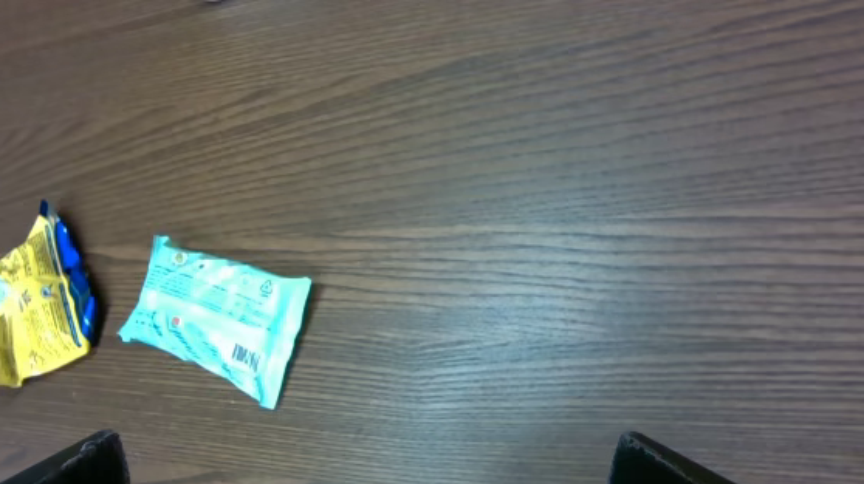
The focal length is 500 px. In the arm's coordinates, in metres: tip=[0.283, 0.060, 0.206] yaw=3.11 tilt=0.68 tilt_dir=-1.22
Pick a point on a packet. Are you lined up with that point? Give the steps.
Packet: pixel (220, 310)
Going straight down, the gripper lands at: (471, 402)
Error right in the image ≈ -0.161 m
Error up in the image ≈ 0.056 m
Image right, in the arm's axes = (cos(yaw), sin(yaw)) = (cos(3.11), sin(3.11)) = (-1.000, 0.032)
Image up, in the arm's axes = (-sin(yaw), cos(yaw)) = (-0.032, -1.000)
Move = error right × image right + error up × image up = -0.161 × (-1.000, 0.032) + 0.056 × (-0.032, -1.000) = (0.159, -0.061) m
Goal = tip + move = (0.283, 0.060) + (0.159, -0.061) = (0.442, -0.001) m
Length of the move = √(0.159² + (-0.061)²) = 0.170 m
Lined up (within 0.02 m)? 0.170 ≥ 0.02, so no
